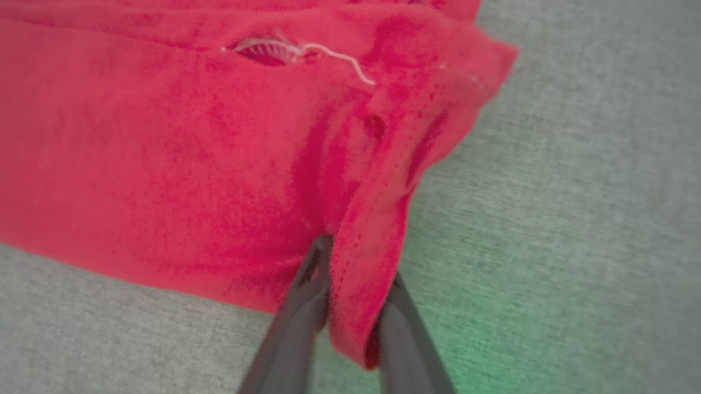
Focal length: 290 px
Looking through the camera, the garment at (x=138, y=143) is about 0.09 m away.
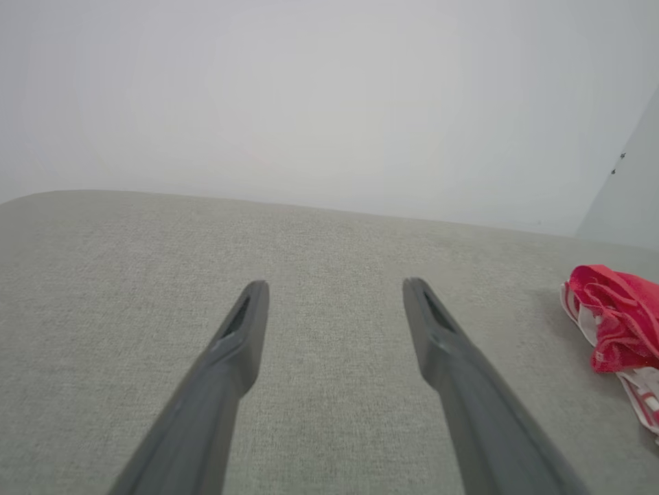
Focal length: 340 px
Looking through the camera, point (x=180, y=329) is about 0.26 m away.
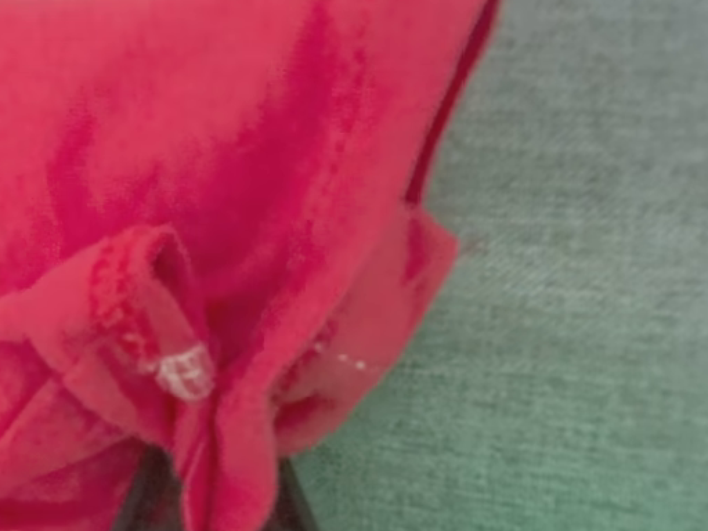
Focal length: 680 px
Looking through the camera, point (x=245, y=44) is about 0.08 m away.
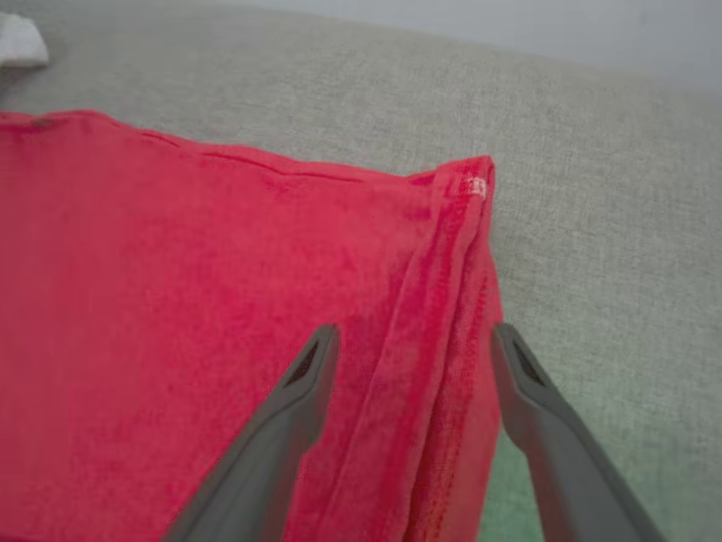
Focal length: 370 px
Looking through the camera, point (x=378, y=363) is about 0.12 m away.
